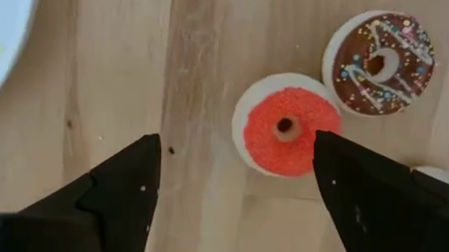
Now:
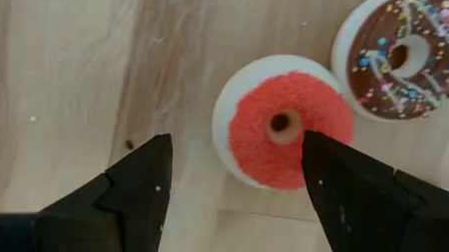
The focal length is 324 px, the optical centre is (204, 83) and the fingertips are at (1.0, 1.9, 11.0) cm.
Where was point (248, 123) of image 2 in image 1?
[258, 128]
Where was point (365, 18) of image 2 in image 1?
[343, 39]
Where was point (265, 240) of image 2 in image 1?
[282, 218]
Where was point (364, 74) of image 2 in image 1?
[346, 83]
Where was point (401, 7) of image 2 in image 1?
[370, 29]
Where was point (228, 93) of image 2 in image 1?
[241, 106]
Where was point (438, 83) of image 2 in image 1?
[408, 84]
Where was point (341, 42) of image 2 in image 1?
[328, 58]
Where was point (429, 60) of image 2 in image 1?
[400, 66]
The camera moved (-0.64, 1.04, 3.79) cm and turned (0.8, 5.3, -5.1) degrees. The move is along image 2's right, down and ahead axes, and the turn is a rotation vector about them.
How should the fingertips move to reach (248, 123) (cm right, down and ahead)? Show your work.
Match in image 1: (258, 128)
Lens distortion: small
With the camera's turn undone = (258, 128) rotated by (-0.8, -5.3, 5.1) degrees = (223, 135)
Parallax in x = 223 - 248 = -25 px
Pixels from centre = 223 - 204 = 19 px
Depth = (focal length * move right - pixels from centre * move ahead) / parallax = (324 * (-0.64) - 19 * 3.79) / (-25) = (-207.36 - 72.01) / (-25) = -279.37 / (-25) = 11.2 cm
Right of the camera = (x - centre x) * depth / focal length = (248 - 204) * 11.2 / 324 = 1.5 cm
Down from the camera = (y - centre y) * depth / focal length = (123 - 83) * 11.2 / 324 = 1.4 cm
From the fingertips = (right, down, depth) - fingertips = (1.5, 1.4, 11.2) - (1.0, 1.9, 11.0) = (0.5, -0.5, 0.2) cm
Is that point where the fingertips would close? yes
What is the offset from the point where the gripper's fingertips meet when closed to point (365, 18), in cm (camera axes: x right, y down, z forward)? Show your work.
Match in image 1: (343, 39)
Lens distortion: small
With the camera's turn undone = (343, 39) rotated by (-0.8, -5.3, 5.1) degrees = (312, 56)
Parallax in x = 312 - 365 = -53 px
Pixels from centre = 312 - 204 = 108 px
Depth = (focal length * move right - pixels from centre * move ahead) / parallax = (324 * (-0.64) - 108 * 3.79) / (-53) = (-207.36 - 409.32) / (-53) = -616.68 / (-53) = 11.6 cm
Right of the camera = (x - centre x) * depth / focal length = (365 - 204) * 11.6 / 324 = 5.8 cm
Down from the camera = (y - centre y) * depth / focal length = (18 - 83) * 11.6 / 324 = -2.3 cm
From the fingertips = (right, down, depth) - fingertips = (5.8, -2.3, 11.6) - (1.0, 1.9, 11.0) = (4.8, -4.2, 0.6) cm
Is that point where the fingertips would close? no
